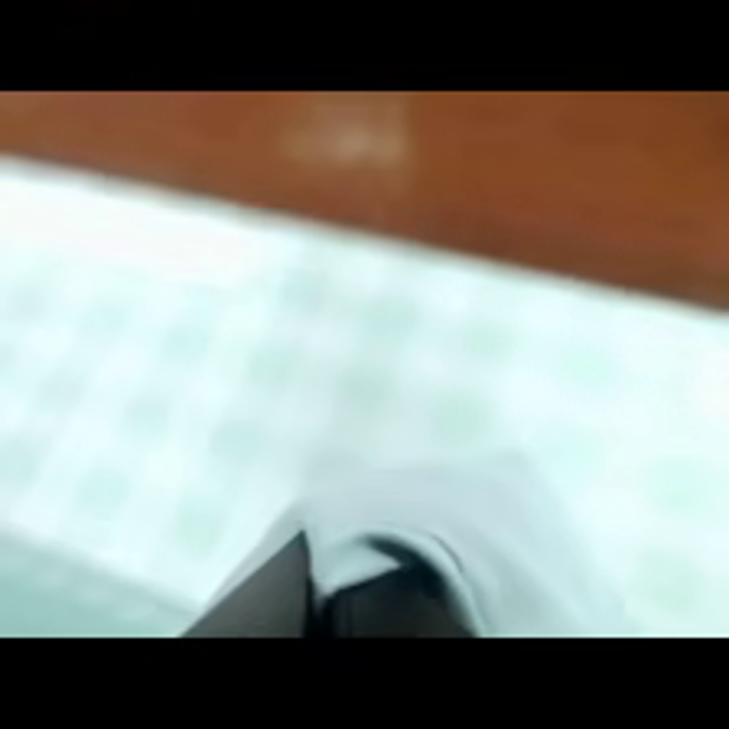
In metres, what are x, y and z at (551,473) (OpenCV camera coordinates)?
(0.169, 0.049, 0.536)

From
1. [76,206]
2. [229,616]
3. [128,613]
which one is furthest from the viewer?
[76,206]

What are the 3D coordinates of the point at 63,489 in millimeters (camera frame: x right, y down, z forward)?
(-197, 66, 581)

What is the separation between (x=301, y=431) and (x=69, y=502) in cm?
18.6

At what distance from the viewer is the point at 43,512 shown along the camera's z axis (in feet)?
1.883

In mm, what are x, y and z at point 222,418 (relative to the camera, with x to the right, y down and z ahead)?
(-75, 11, 595)

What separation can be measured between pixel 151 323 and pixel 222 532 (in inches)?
8.22

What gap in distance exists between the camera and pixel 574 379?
572 mm

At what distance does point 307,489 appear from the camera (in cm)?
55.6

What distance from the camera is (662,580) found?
48.7 centimetres

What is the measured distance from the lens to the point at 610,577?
1.616ft

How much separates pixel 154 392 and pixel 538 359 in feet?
1.018

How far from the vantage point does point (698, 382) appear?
55.9cm

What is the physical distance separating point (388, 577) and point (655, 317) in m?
0.512

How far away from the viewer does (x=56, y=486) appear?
0.584 meters

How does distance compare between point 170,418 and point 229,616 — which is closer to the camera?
point 229,616

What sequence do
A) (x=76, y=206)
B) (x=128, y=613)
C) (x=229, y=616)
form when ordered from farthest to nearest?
1. (x=76, y=206)
2. (x=128, y=613)
3. (x=229, y=616)

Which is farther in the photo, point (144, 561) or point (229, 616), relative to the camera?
point (144, 561)

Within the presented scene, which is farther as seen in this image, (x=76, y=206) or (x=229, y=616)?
(x=76, y=206)

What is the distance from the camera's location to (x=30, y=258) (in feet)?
2.327

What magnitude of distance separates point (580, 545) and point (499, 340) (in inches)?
6.92

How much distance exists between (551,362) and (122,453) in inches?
13.59

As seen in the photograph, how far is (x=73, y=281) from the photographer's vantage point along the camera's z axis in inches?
27.08
